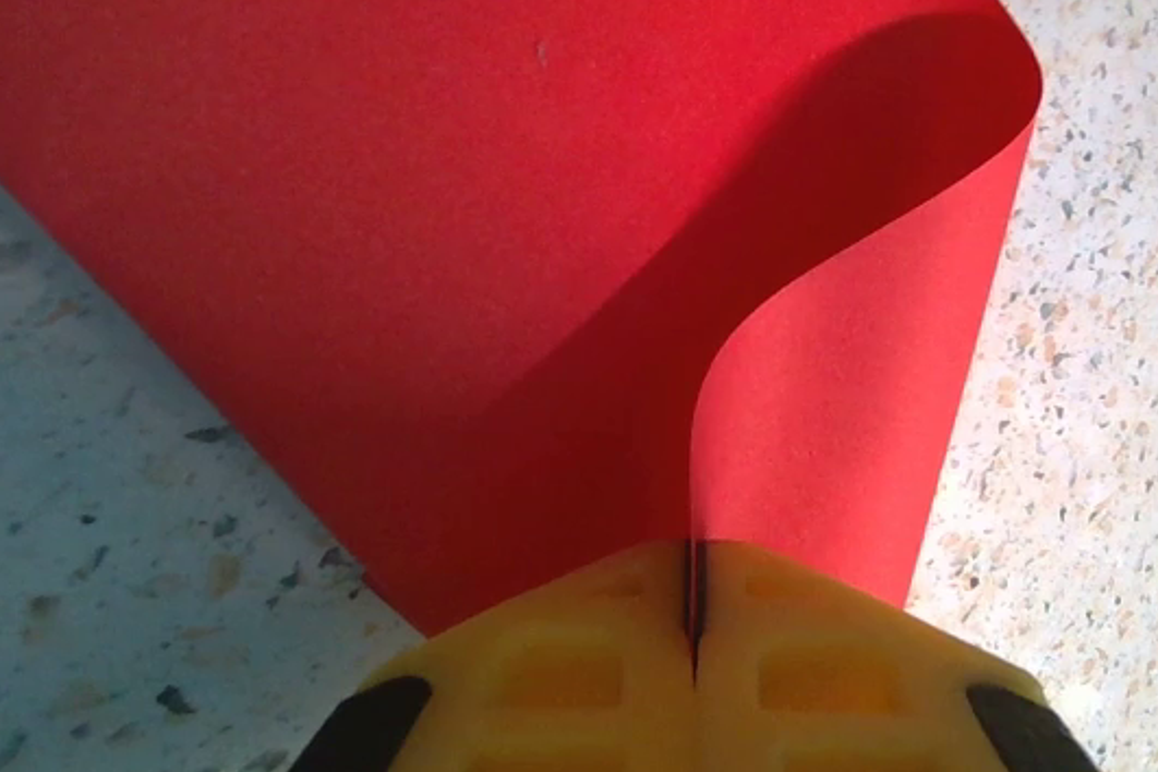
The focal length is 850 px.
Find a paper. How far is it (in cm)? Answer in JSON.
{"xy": [491, 125], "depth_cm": 8.2}
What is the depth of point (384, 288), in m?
0.08
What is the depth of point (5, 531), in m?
0.07
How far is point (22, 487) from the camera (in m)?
0.07
